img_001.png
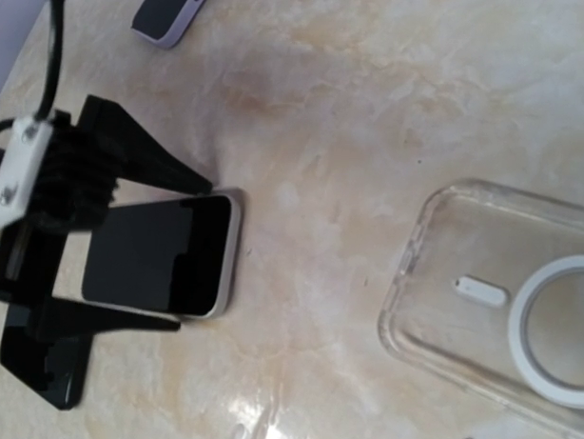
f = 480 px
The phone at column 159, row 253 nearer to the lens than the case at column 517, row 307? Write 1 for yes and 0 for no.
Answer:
0
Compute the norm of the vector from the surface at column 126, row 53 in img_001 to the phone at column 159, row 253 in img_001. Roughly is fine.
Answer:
approx. 22 cm
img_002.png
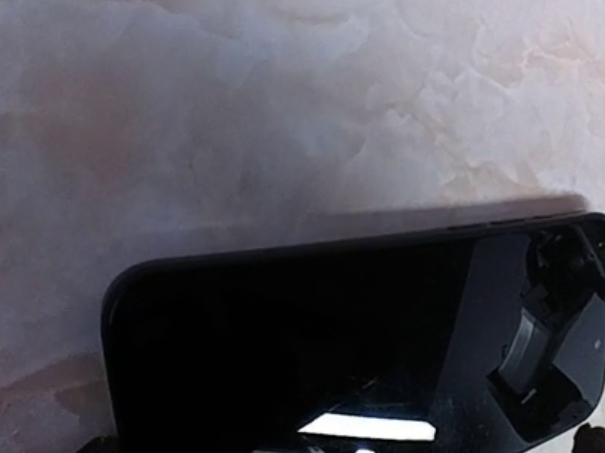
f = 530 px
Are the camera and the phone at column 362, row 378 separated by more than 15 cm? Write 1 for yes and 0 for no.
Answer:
0
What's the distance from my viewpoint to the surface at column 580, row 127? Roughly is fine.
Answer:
approx. 15 cm
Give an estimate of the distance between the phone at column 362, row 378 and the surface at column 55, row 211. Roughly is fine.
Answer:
approx. 7 cm
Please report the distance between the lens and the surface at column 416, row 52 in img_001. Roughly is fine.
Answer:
approx. 23 cm
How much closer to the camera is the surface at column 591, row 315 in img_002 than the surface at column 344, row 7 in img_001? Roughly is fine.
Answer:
12 cm
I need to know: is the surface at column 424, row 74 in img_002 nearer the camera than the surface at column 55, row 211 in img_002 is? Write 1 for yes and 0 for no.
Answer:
0
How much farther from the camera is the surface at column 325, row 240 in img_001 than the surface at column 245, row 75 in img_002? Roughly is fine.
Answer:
14 cm
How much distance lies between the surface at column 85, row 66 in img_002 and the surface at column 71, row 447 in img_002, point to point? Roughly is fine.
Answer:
approx. 8 cm
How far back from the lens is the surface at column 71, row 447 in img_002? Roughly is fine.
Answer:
approx. 10 cm
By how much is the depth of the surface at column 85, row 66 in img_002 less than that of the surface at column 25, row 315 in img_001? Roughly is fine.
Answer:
30 cm
